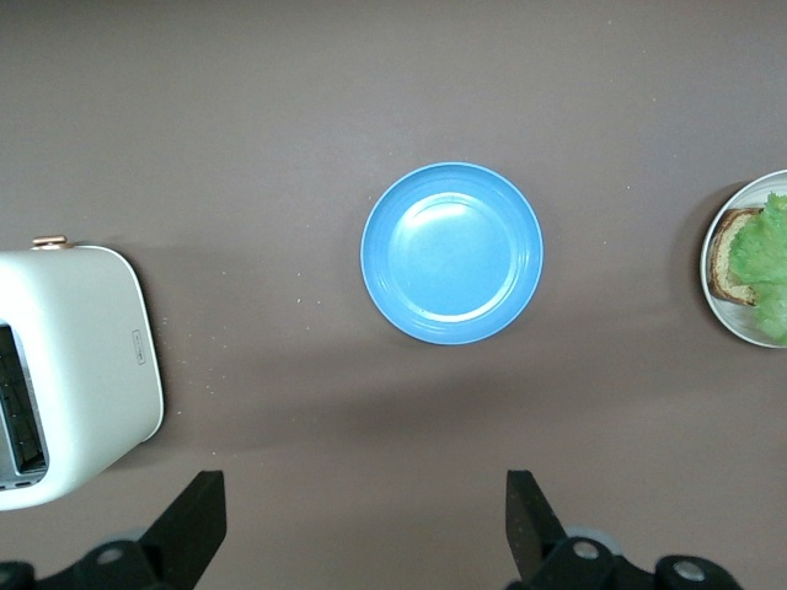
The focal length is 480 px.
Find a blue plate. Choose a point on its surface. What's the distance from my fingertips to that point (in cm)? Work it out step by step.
Where the fingertips would meet: at (367, 480), depth ≈ 16.4 cm
Blue plate: at (453, 253), depth ≈ 53.5 cm
Ahead = object depth − fingertip depth = 53.5 − 16.4 = 37.1 cm
Right of the fingertips ≈ 7.3 cm
Down from the fingertips ≈ -11.4 cm
Straight-line distance = √(ahead² + right² + down²) = √(37.1² + 7.3² + (-11.4)²) = 39.5 cm
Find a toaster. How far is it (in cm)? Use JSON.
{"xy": [73, 357], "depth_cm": 41.1}
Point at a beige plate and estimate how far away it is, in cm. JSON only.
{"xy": [721, 307], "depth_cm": 53.8}
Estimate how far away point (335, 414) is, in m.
0.565
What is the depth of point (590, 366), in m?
0.559
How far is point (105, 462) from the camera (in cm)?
44.7
